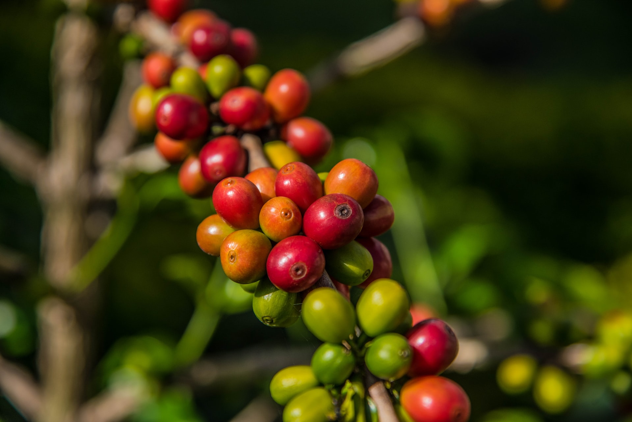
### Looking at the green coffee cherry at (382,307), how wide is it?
1.2 centimeters

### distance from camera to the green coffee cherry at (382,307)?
15.9 centimeters

